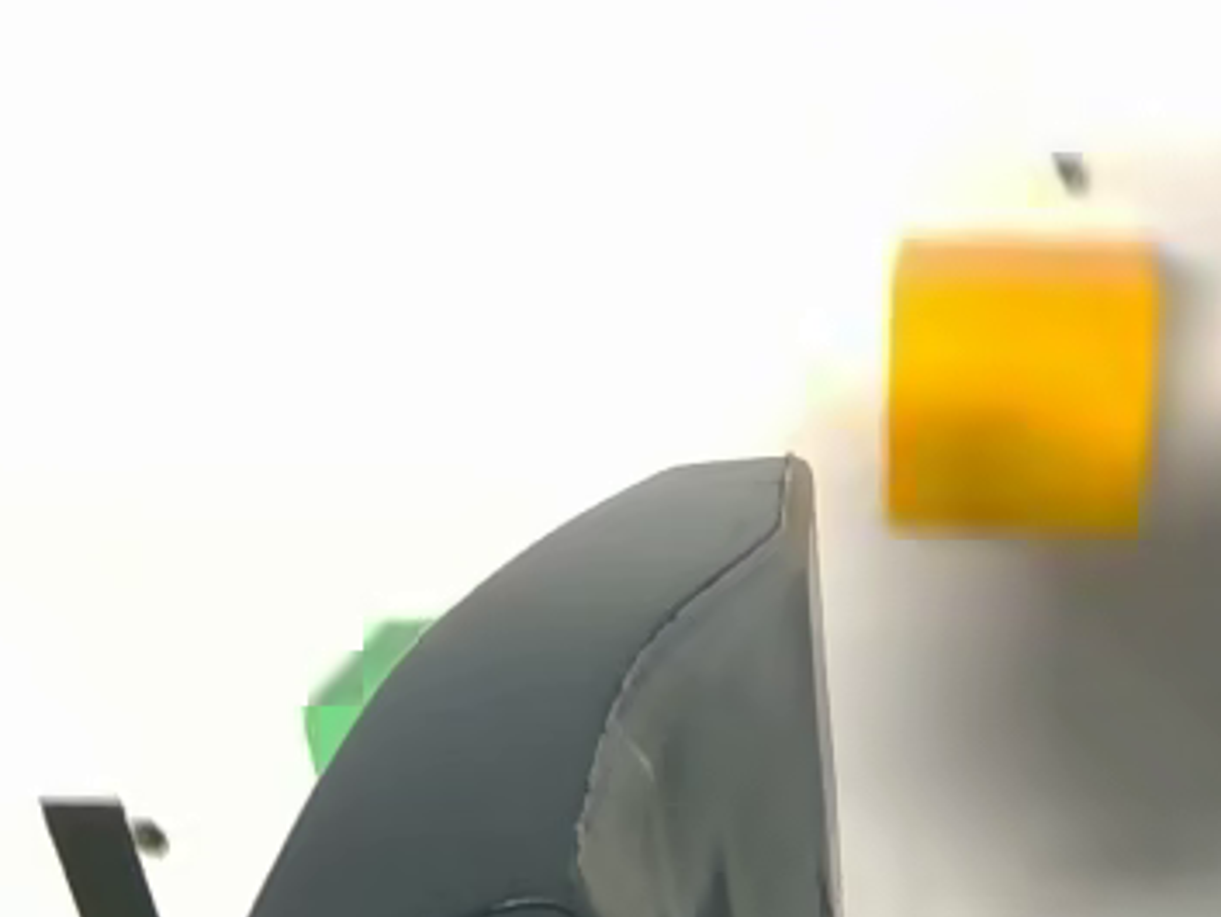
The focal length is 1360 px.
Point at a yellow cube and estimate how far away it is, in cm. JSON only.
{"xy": [1025, 337], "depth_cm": 20.0}
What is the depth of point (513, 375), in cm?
25.1
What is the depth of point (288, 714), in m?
0.28
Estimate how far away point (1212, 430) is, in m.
0.24
